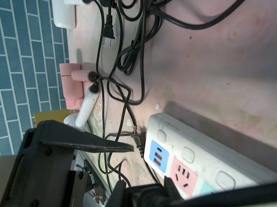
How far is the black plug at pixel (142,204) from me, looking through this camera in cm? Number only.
6.9
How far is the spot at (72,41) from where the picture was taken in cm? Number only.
55.6
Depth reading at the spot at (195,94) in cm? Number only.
17.7
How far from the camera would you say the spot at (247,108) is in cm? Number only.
13.6
